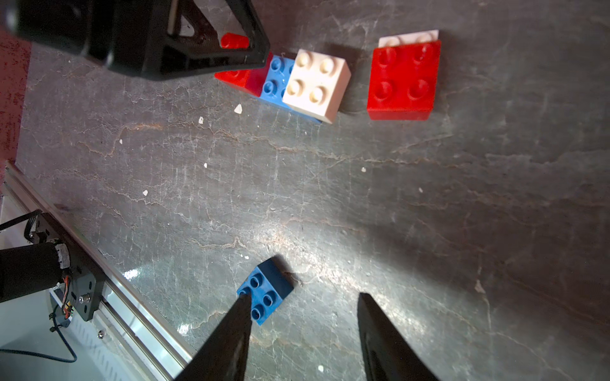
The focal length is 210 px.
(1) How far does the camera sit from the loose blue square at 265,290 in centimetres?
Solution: approximately 16.7 centimetres
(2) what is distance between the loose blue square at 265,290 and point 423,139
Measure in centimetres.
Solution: approximately 15.2 centimetres
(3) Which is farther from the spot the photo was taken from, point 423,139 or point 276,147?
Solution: point 276,147
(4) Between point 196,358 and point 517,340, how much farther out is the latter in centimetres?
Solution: approximately 5.9 centimetres
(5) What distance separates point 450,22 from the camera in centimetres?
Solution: approximately 13.4 centimetres
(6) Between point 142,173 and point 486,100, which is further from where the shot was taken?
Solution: point 142,173
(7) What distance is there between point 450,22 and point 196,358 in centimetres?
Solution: approximately 20.2 centimetres
